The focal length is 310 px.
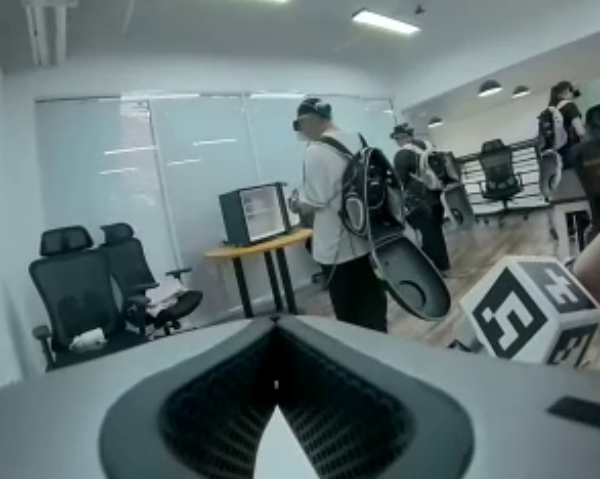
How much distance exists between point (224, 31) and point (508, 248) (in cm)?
405.9

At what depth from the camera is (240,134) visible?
3.263 m

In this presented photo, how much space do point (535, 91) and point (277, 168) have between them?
5.742 meters

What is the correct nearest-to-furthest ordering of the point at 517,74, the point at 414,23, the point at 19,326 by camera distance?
1. the point at 19,326
2. the point at 414,23
3. the point at 517,74

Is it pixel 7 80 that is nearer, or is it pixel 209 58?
pixel 7 80

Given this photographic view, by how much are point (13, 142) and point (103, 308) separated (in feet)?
5.274

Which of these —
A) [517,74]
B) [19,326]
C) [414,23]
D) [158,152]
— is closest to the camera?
[19,326]

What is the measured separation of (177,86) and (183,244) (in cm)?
163.8

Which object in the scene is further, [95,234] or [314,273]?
[314,273]

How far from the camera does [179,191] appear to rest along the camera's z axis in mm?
2855

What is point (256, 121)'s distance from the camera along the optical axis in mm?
3398

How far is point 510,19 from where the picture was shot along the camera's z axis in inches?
141.24

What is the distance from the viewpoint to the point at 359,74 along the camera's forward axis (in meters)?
4.617

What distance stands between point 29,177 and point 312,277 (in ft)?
10.347

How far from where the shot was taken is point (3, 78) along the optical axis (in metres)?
1.676

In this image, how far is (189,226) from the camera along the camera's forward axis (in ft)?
9.627

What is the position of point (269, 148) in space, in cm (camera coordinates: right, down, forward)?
(-35.6, -107.0, 350.8)

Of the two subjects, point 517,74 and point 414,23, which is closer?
point 414,23

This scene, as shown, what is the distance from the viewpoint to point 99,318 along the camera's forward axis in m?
1.766

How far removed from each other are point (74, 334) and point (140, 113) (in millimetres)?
2061

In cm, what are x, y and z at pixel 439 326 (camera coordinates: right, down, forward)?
(98.4, 63.8, 216.3)

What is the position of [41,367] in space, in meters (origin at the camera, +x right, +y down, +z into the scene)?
(-1.892, 1.075, 1.882)

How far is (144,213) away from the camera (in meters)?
2.654
